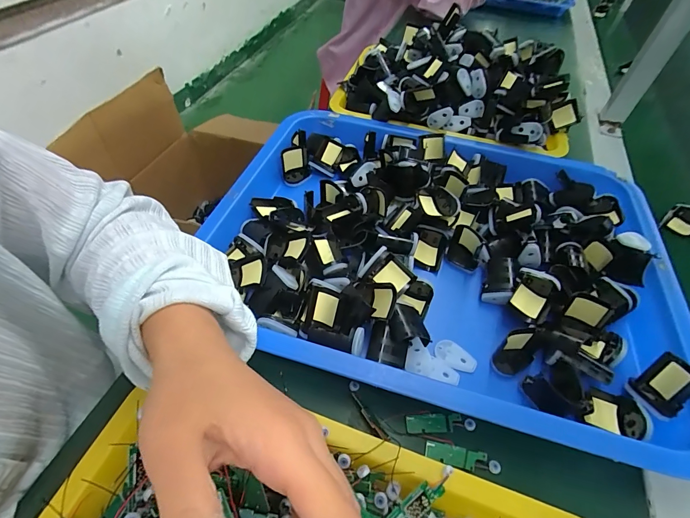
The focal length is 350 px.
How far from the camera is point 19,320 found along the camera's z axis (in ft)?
0.77

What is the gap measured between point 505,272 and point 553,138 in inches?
10.59

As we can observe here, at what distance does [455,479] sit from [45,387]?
0.925ft

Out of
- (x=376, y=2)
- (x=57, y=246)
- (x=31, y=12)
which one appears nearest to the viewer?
(x=57, y=246)

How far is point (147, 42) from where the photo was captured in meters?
1.58

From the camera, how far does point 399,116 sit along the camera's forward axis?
46.8 centimetres

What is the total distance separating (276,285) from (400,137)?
0.867 ft

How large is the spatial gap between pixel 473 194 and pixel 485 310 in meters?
0.14

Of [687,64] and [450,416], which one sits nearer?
[450,416]

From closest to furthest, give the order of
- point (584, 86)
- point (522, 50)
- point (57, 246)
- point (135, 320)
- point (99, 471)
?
point (135, 320), point (99, 471), point (57, 246), point (522, 50), point (584, 86)

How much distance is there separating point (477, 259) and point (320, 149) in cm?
24.5

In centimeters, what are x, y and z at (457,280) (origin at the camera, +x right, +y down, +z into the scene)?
(11.6, 2.2, 36.1)

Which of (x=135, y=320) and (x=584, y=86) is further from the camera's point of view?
(x=584, y=86)

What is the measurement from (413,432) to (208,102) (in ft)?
7.35

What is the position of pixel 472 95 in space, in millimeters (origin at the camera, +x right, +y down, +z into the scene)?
(173, -221, 475)

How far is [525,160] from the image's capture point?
0.43 meters

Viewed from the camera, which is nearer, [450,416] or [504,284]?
[450,416]

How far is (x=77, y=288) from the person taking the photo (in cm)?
26.3

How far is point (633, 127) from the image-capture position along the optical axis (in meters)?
1.26

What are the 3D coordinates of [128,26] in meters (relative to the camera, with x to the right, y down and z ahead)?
(-0.925, -0.997, 1.501)

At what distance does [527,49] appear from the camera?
486mm

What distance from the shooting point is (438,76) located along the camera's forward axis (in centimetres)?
46.4

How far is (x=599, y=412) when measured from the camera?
0.28 meters
